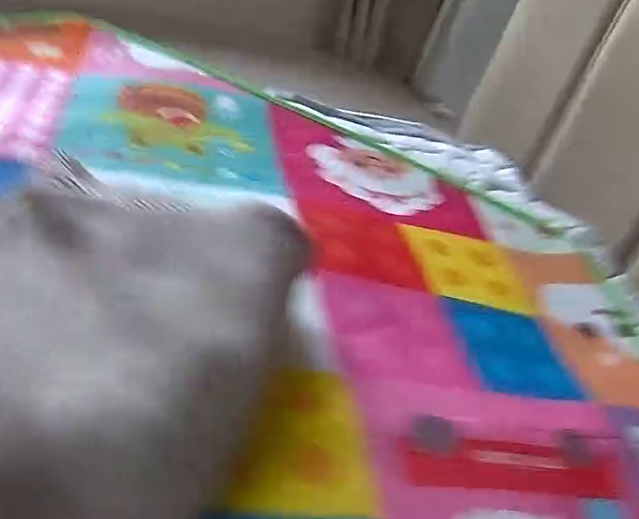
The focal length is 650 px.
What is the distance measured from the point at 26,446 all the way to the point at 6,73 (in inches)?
18.44

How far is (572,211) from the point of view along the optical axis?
0.757 m

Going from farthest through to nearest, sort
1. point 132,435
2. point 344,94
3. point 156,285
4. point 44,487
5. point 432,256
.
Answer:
point 344,94 > point 432,256 > point 156,285 > point 132,435 > point 44,487

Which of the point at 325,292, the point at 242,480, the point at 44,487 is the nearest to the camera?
the point at 44,487

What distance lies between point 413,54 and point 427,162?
1.003 meters

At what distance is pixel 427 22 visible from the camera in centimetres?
158.0

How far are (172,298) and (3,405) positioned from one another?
104 millimetres

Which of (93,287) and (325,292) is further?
(325,292)

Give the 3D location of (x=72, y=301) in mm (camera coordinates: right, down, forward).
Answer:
(-110, 17, 278)

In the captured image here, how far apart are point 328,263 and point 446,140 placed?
45.6cm

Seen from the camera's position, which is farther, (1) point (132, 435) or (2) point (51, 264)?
(2) point (51, 264)

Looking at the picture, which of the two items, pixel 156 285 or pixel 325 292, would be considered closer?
pixel 156 285

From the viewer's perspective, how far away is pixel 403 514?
0.281 meters

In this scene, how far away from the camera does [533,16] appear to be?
32.64 inches

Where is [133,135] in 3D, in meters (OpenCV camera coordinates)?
(-0.149, -0.106, 0.521)

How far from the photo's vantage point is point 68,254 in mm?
304

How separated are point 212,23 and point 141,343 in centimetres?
138.1

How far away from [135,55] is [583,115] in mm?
524

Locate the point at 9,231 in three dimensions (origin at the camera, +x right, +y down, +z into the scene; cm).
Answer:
(-15.6, -1.9, 30.6)

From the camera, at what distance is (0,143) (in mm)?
451

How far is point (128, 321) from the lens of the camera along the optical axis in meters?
0.278

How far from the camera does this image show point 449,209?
59.1 centimetres

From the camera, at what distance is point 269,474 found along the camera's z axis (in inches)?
10.86
